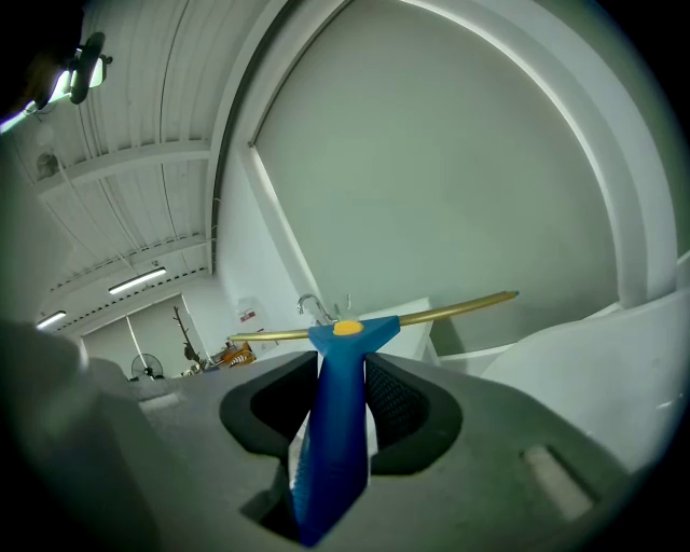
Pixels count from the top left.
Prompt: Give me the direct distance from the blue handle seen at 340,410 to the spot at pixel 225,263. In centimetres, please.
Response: Approximately 290.9 cm

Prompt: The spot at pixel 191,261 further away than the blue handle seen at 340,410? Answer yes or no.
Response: Yes

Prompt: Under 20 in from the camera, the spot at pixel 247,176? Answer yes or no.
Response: No

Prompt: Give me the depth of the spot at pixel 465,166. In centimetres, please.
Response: Approximately 43.3 cm

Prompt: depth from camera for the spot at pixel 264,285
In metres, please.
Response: Approximately 1.425 m

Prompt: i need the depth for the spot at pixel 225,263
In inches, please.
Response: Approximately 89.7 in

